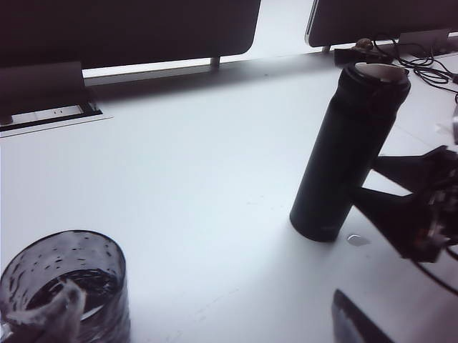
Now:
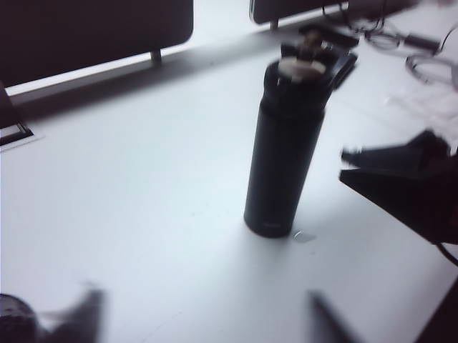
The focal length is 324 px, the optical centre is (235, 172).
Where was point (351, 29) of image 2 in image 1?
[400, 61]
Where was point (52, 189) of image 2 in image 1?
[117, 163]
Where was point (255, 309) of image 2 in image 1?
[301, 299]
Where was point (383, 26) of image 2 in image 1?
[432, 62]
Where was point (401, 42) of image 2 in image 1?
[450, 79]
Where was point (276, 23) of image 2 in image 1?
[328, 48]
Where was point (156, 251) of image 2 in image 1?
[209, 231]
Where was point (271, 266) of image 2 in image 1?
[318, 264]
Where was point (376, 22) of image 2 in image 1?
[425, 58]
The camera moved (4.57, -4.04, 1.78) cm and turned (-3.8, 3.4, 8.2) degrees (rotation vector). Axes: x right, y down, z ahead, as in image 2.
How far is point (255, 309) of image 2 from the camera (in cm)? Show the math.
Match in image 1: (301, 299)
Lens distortion: small
Without the rotation = (301, 299) rotated by (3.8, -3.4, -8.2) degrees = (295, 265)
Shift in y = 265 - 309 = -44 px
Pixels from centre = 265 - 172 = 93 px
Depth = (focal length × move down - pixels from centre × move ahead) / shift = (324 × (-4.04) - 93 × 1.78) / (-44) = (-1308.96 - 165.54) / (-44) = -1474.5 / (-44) = 33.5 cm
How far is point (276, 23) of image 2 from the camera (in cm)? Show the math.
Match in image 1: (328, 48)
Lens distortion: small
Without the rotation = (328, 48) rotated by (3.8, -3.4, -8.2) degrees = (290, 14)
Shift in x = 290 - 276 = 14 px
Pixels from centre = 290 - 235 = 55 px
Depth = (focal length × move right - pixels from centre × move ahead) / shift = (324 × 4.57 - 55 × 1.78) / 14 = (1480.68 - 97.9) / 14 = 1382.78 / 14 = 98.8 cm
